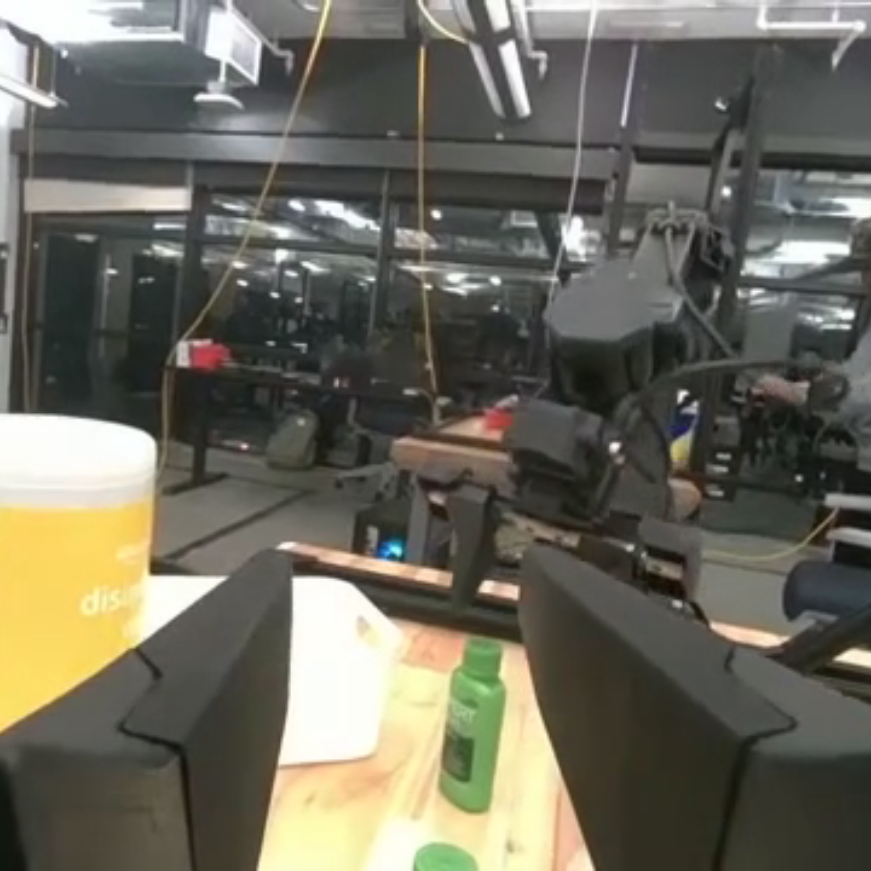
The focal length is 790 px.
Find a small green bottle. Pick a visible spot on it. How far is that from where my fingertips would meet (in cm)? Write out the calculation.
Where the fingertips would meet: at (417, 580), depth ≈ 11.0 cm
Small green bottle: at (475, 700), depth ≈ 47.5 cm
Ahead = object depth - fingertip depth = 47.5 - 11.0 = 36.5 cm
Right of the fingertips ≈ 6.9 cm
Down from the fingertips ≈ 13.7 cm
Distance = sqrt(ahead^2 + right^2 + down^2) = sqrt(36.5^2 + 6.9^2 + 13.7^2) = 39.6 cm
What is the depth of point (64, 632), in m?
0.358
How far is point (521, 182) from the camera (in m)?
4.610
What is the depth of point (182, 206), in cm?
520.8
